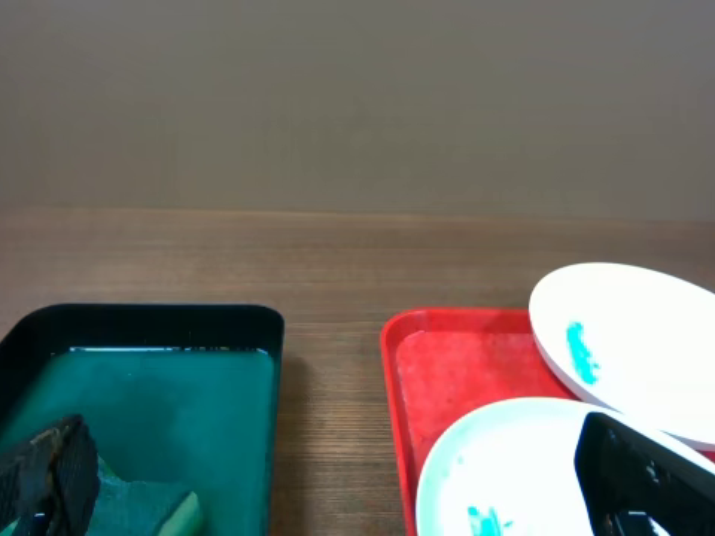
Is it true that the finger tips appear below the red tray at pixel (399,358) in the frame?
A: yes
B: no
A

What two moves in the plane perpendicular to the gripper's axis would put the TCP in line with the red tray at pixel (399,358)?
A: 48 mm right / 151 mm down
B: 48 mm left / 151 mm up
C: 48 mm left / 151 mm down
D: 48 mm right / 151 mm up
A

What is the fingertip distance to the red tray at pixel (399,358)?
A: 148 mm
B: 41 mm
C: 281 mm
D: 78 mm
C

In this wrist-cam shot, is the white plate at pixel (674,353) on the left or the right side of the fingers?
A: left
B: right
B

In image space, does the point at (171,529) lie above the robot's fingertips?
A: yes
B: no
B

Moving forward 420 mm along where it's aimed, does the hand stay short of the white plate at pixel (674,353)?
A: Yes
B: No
B

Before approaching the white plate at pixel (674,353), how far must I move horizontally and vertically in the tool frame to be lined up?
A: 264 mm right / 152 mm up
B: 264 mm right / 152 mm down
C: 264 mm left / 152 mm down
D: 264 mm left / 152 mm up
B

